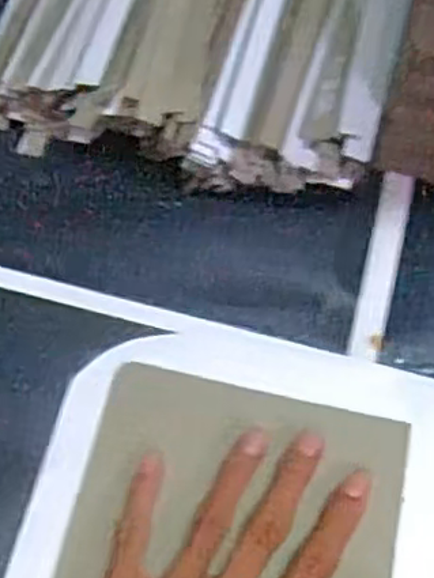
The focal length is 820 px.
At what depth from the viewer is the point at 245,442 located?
1.238ft

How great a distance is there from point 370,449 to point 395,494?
0.075 feet

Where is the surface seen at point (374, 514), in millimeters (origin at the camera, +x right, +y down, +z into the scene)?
(71, 102, 367)

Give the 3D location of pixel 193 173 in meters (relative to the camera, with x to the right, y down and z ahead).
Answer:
(-0.012, -0.061, 0.432)

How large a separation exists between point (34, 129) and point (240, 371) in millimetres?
183

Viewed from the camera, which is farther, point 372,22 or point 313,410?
point 372,22

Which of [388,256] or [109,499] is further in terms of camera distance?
[388,256]

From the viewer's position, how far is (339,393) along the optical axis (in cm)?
39.1

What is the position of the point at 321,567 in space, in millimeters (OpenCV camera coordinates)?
(45, 120, 350)

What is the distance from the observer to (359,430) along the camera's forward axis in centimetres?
38.4

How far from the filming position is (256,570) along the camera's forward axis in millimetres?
346

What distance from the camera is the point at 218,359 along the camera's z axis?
401 millimetres

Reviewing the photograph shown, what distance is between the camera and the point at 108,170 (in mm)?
458

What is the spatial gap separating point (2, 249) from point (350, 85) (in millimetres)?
207

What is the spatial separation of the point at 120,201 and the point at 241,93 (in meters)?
0.089

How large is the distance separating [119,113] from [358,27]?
0.139 meters

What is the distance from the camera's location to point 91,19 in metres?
0.452

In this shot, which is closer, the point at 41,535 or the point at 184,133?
the point at 41,535

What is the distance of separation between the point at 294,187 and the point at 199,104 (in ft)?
0.213

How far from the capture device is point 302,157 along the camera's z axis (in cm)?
41.6

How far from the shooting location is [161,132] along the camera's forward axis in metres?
0.418
